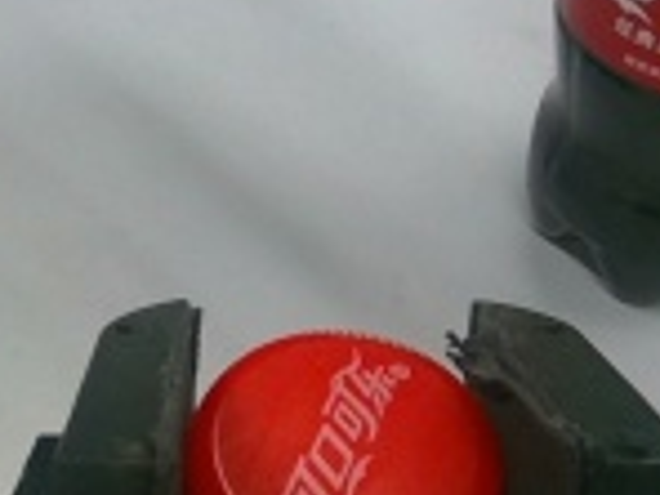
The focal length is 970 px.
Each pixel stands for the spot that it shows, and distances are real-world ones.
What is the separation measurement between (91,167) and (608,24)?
150 mm

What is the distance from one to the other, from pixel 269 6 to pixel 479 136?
87 millimetres

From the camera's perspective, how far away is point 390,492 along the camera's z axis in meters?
0.08

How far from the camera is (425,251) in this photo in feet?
0.82

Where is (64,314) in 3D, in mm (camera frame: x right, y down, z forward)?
(-68, 17, 241)

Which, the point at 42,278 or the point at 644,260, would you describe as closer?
the point at 644,260

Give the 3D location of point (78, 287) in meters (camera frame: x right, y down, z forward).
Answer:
(-0.065, 0.010, 0.247)

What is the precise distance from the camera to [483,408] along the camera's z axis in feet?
0.30

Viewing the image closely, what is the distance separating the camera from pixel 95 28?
315mm

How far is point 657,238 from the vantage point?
21.2cm

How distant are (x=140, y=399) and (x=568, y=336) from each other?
42mm

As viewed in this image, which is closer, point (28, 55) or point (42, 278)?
point (42, 278)

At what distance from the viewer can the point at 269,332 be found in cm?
23.5

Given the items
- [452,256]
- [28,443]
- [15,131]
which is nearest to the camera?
[28,443]

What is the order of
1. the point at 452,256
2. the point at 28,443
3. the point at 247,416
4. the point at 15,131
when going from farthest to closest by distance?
the point at 15,131
the point at 452,256
the point at 28,443
the point at 247,416

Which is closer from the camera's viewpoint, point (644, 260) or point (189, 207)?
point (644, 260)

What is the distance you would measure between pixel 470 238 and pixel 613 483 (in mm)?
180

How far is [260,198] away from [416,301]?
0.05m

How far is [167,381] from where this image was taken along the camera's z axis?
84 millimetres

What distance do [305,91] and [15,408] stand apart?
0.13 m

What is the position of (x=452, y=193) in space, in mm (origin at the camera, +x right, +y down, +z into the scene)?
(32, -14, 261)

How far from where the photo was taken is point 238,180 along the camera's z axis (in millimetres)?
268

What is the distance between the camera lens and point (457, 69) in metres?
0.29
